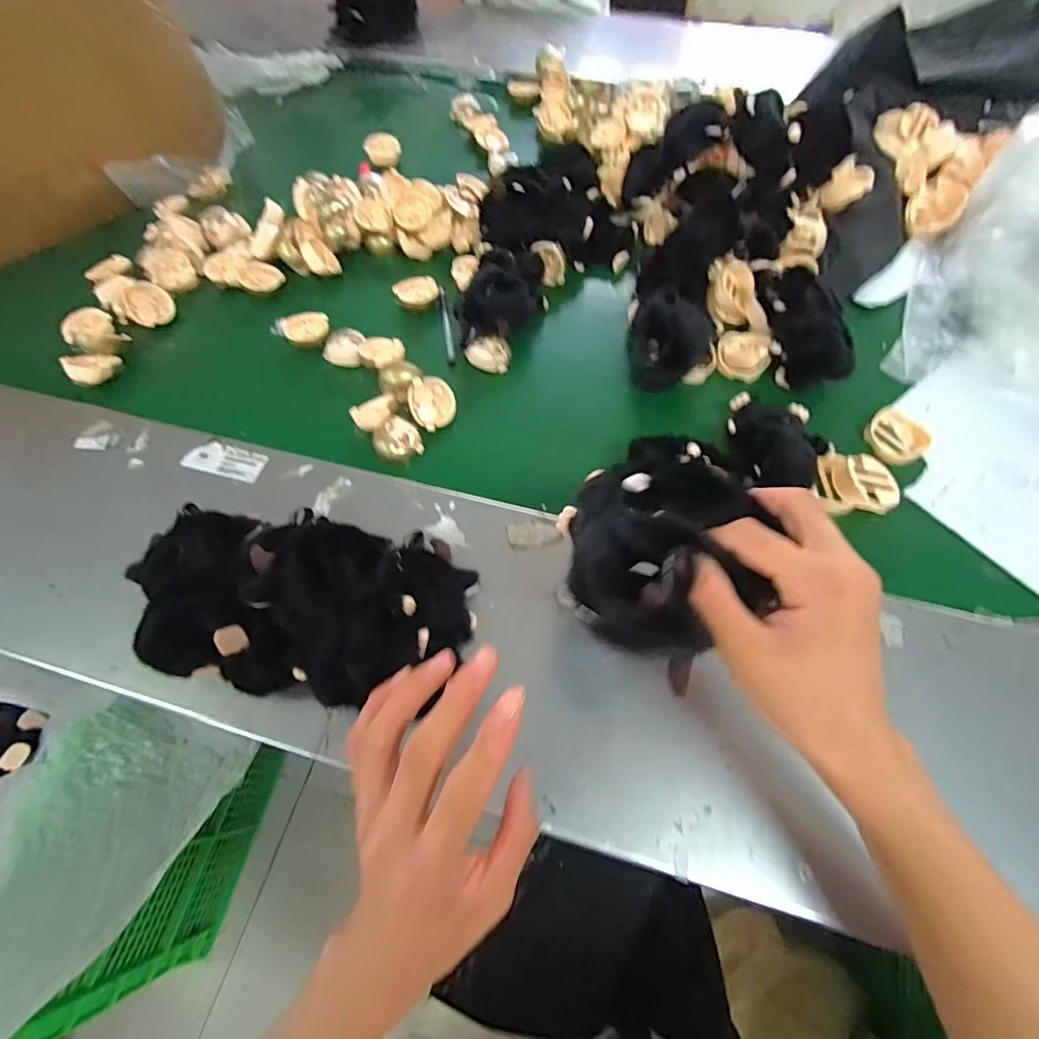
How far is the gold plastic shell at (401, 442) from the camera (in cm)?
51.0
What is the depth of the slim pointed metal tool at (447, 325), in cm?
59.4
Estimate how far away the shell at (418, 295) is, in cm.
60.8
